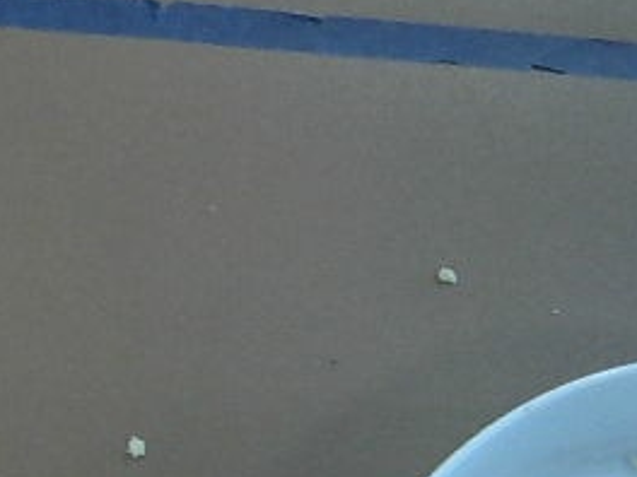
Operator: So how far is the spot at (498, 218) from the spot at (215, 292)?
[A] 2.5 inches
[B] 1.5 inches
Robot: [A] 2.5 inches
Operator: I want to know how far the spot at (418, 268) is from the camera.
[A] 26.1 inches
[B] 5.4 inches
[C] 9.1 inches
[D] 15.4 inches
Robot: [C] 9.1 inches
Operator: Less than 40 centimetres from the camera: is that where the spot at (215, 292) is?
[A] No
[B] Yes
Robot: [B] Yes
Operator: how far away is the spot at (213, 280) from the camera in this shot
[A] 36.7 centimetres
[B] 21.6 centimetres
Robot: [B] 21.6 centimetres
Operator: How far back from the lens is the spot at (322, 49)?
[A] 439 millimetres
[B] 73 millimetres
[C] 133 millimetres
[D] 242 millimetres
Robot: [D] 242 millimetres
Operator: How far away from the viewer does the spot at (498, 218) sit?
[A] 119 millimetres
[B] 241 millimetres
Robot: [B] 241 millimetres
